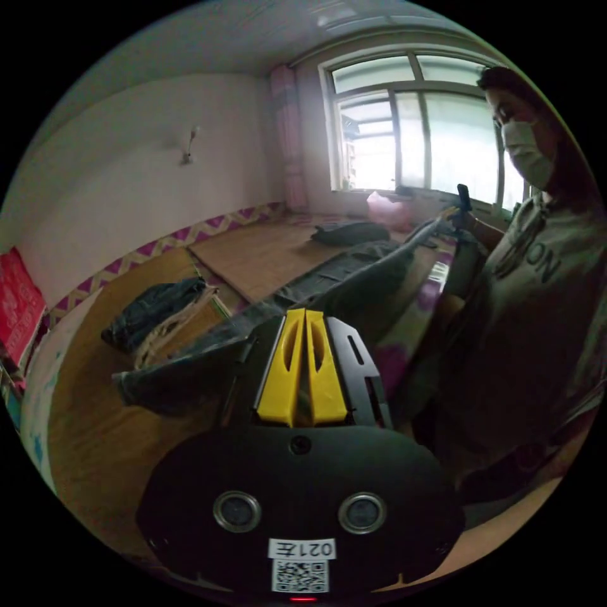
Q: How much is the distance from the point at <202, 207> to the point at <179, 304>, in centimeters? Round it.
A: Between the point at <202, 207> and the point at <179, 304>, the distance is 188 centimeters.
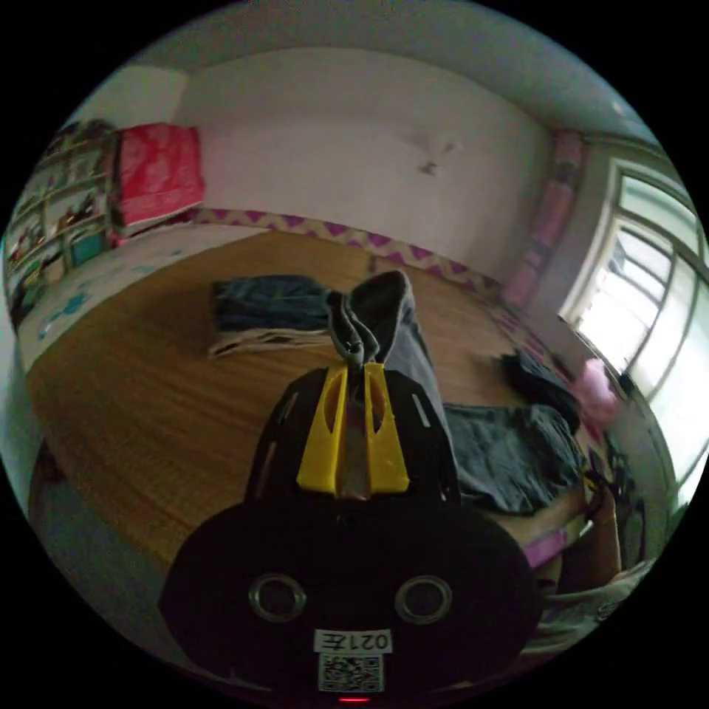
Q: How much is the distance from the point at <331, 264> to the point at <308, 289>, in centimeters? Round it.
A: Between the point at <331, 264> and the point at <308, 289>, the distance is 69 centimeters.
